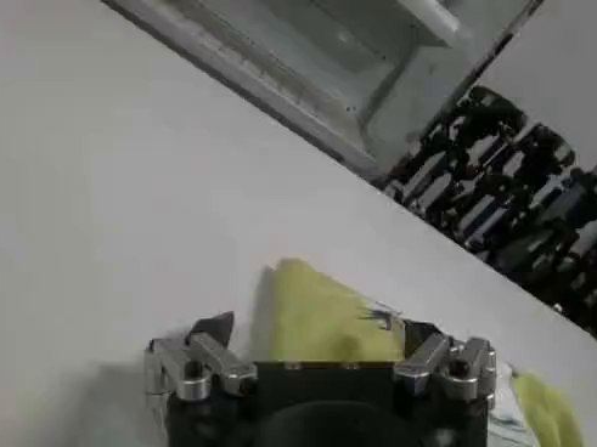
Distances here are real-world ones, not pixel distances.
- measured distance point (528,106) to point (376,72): 0.73 metres
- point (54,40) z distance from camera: 0.33 metres
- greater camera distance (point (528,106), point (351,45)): point (528,106)
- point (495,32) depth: 0.84 metres
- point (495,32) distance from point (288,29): 0.65 metres
